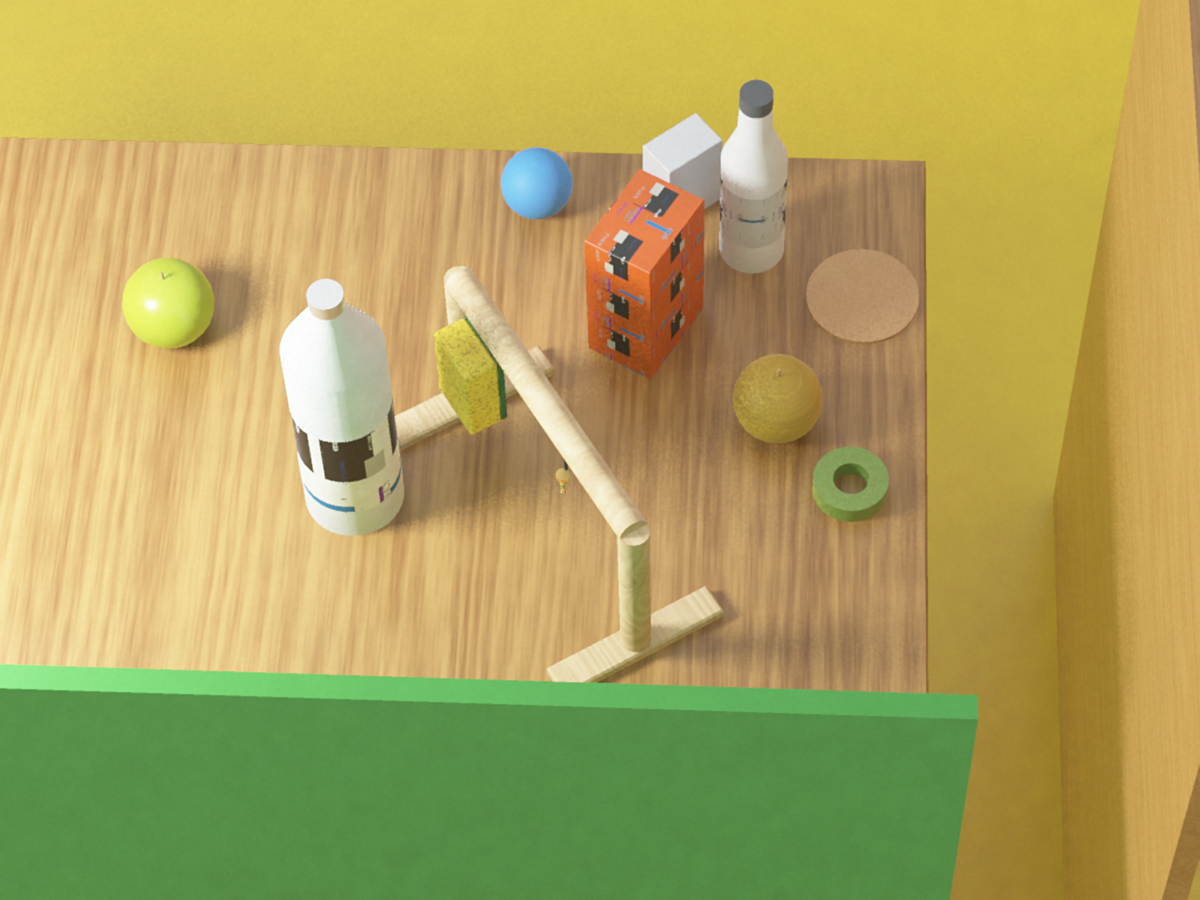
<question>Say how far the bottle @ (342, 413) is from the box @ (645, 273). I need it in meters. Format: JSON</question>
<answer>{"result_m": 0.30}</answer>
<question>Depth reading at the bottle @ (342, 413)? I need it in meters. Format: JSON</question>
<answer>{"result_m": 2.90}</answer>
<question>I'd like the distance from the camera to the spot at (172, 734). I need it in meters. Format: JSON</question>
<answer>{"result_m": 2.58}</answer>
<question>Need depth of the ball @ (536, 183) from the camera. I need it in meters. Format: JSON</question>
<answer>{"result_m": 3.19}</answer>
<question>Estimate the camera's range to the box @ (645, 273). I need it in meters. Format: JSON</question>
<answer>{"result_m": 3.01}</answer>
<question>how far the ball @ (536, 183) from the spot at (325, 461)
I need it in meters. Format: JSON</question>
<answer>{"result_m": 0.38}</answer>
<question>How much distance separates the camera from the spot at (915, 867)? I need it in meters. Format: JSON</question>
<answer>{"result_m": 2.72}</answer>
<question>Compute the depth of the spot at (325, 461) in camera coordinates. I need it in meters. Format: JSON</question>
<answer>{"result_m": 2.97}</answer>
